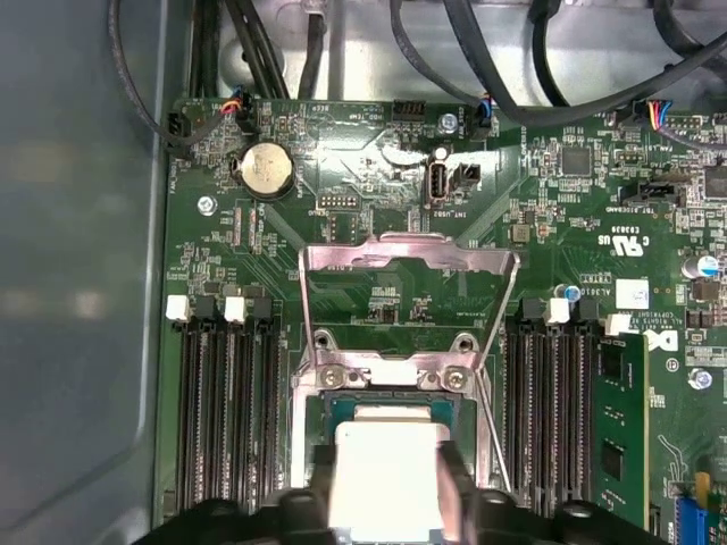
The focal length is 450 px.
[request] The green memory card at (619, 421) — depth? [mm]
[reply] ~153 millimeters.
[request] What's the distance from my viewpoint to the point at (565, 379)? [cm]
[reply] ~17.1 centimeters.
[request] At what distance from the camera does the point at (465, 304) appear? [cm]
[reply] ~17.6 centimeters.
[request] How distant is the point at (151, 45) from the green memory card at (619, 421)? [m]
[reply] ~0.215 meters.
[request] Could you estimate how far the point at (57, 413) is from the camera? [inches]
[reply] ~4.7 inches.
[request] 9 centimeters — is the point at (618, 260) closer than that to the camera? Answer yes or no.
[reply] No.
